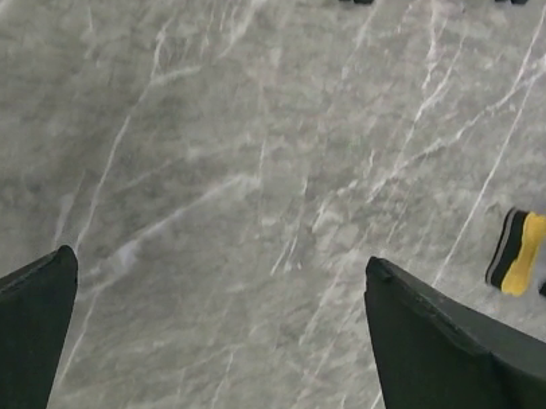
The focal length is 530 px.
What margin of depth does point <389, 63> have over point <90, 69>?
Answer: 106 millimeters
What margin of depth does point <389, 190> have over point <168, 129>?
Answer: 104 millimeters
distance camera point <440, 248>
Answer: 433 millimeters
Point <168, 129> from point <440, 248>, distance?
Answer: 255 millimeters
